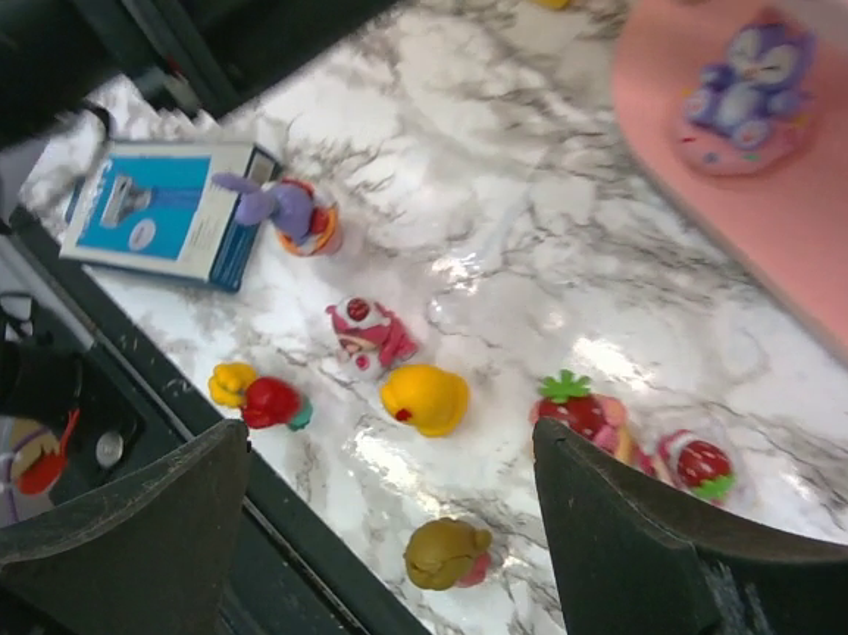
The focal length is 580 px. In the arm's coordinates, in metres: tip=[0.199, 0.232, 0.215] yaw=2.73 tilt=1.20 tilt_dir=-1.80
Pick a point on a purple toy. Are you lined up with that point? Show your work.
Purple toy: at (747, 91)
Spot straight below the gripper: (549, 481)
Gap right in the picture ≈ 0.119 m
Gap up in the picture ≈ 0.170 m
Picture right, in the arm's axes = (cos(yaw), sin(yaw)) = (cos(2.73), sin(2.73)) = (-0.916, 0.400)
Picture up, in the arm's axes = (-sin(yaw), cos(yaw)) = (-0.400, -0.916)
Move = gap right · picture right + gap up · picture up = 0.119 · (-0.916, 0.400) + 0.170 · (-0.400, -0.916) = (-0.177, -0.108) m
Goal = tip + move = (0.199, 0.232) + (-0.177, -0.108) = (0.022, 0.124) m
Length of the move = √((-0.177)² + (-0.108)²) = 0.207 m
Lined up (within 0.02 m)? 0.207 ≥ 0.02, so no
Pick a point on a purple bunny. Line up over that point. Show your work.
Purple bunny: at (285, 202)
Spot straight below the gripper: (549, 481)
Gap right in the picture ≈ -0.132 m
Gap up in the picture ≈ 0.167 m
Picture right, in the arm's axes = (cos(yaw), sin(yaw)) = (cos(2.73), sin(2.73)) = (-0.916, 0.400)
Picture up, in the arm's axes = (-sin(yaw), cos(yaw)) = (-0.400, -0.916)
Move = gap right · picture right + gap up · picture up = -0.132 · (-0.916, 0.400) + 0.167 · (-0.400, -0.916) = (0.054, -0.206) m
Goal = tip + move = (0.199, 0.232) + (0.054, -0.206) = (0.253, 0.026) m
Length of the move = √(0.054² + (-0.206)²) = 0.213 m
Lined up already (within 0.02 m)? 0.213 ≥ 0.02, so no
